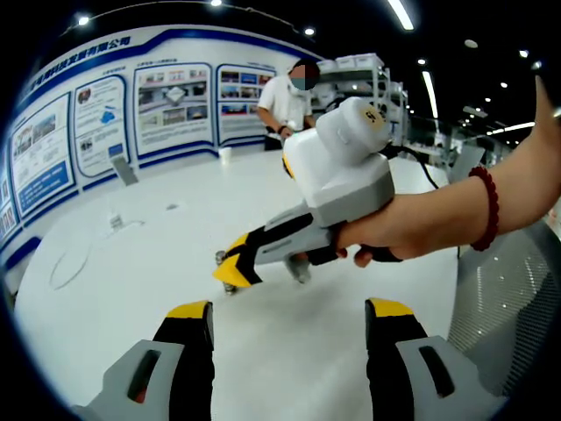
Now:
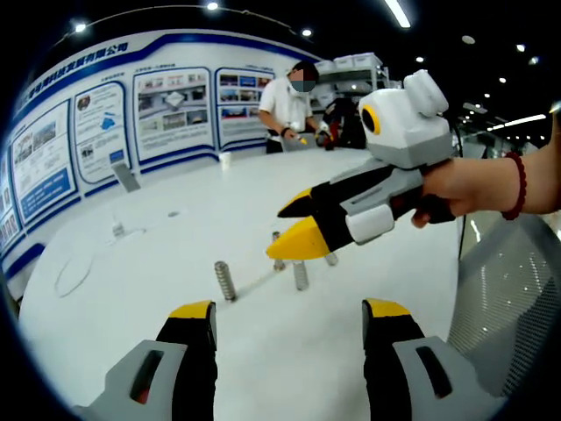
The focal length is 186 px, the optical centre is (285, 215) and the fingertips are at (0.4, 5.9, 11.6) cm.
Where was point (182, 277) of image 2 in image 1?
[180, 270]
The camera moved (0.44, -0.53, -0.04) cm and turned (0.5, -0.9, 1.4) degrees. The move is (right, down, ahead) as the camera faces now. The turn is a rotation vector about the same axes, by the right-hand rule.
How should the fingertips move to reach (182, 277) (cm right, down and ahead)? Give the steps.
Match in image 1: (180, 270)
Lens distortion: too large to triangulate
Estimated depth ≈ 24.0 cm
Right of the camera ≈ -15.6 cm
Down from the camera ≈ 9.4 cm
Offset = (right, down, depth) - fingertips = (-15.6, 9.4, 24.0) - (0.4, 5.9, 11.6) = (-16.0, 3.5, 12.4) cm
Is that point where the fingertips would close? no
